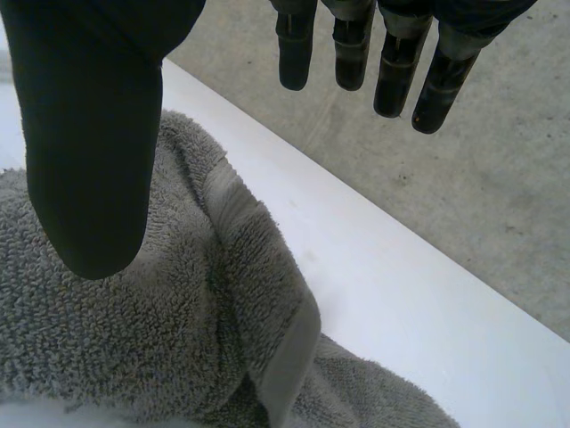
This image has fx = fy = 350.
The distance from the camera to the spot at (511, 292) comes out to 63.5 cm.
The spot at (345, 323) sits 35.6 cm from the camera.
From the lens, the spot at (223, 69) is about 81.3 cm away.
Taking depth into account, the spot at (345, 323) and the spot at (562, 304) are 49.2 cm apart.
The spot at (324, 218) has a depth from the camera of 53.9 cm.
